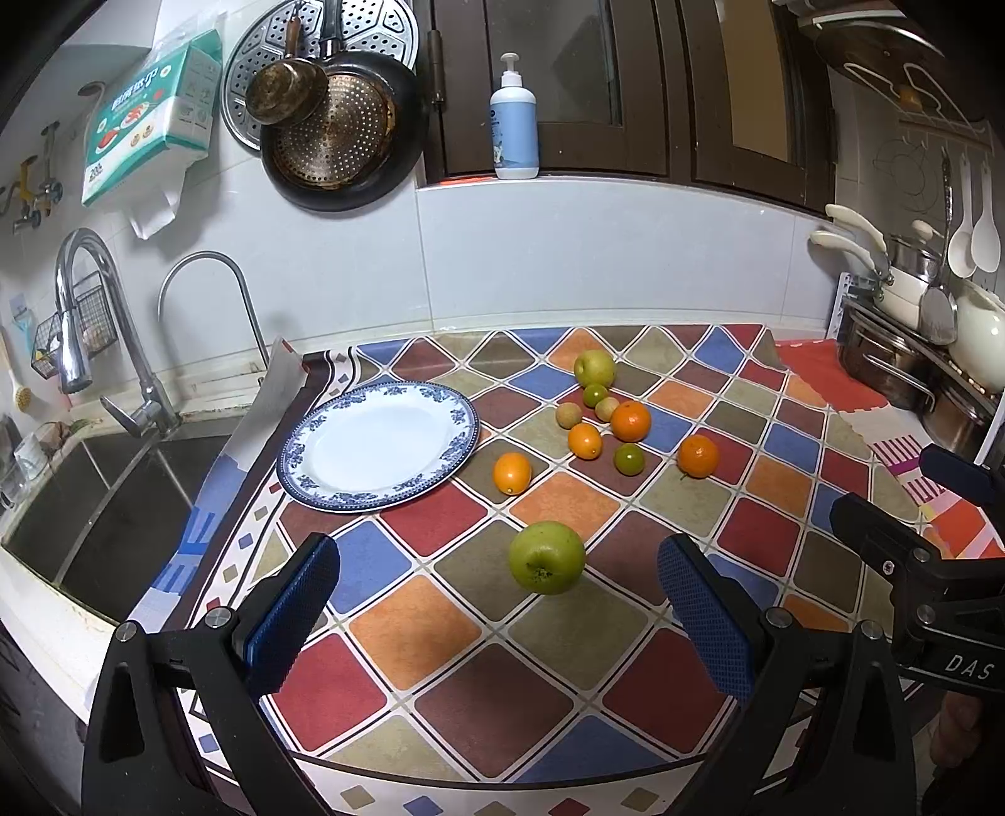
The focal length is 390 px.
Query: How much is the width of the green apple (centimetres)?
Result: 4.9
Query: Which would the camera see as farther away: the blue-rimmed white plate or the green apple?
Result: blue-rimmed white plate
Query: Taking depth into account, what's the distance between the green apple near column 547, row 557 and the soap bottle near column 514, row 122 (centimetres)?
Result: 48.6
